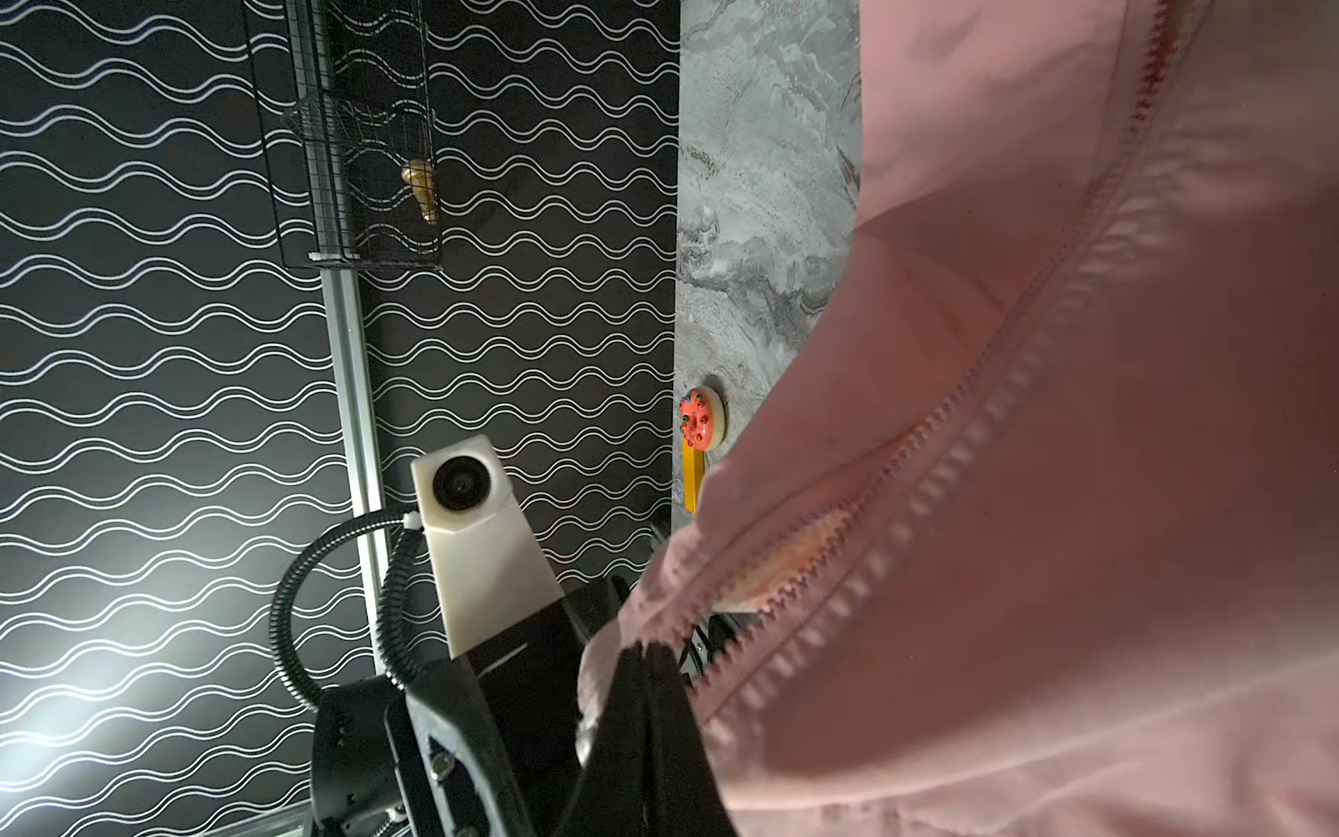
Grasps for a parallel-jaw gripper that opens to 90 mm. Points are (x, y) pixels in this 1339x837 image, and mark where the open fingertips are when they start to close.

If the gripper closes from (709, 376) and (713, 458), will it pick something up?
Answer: Yes

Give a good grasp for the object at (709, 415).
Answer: [[709, 458], [712, 377]]

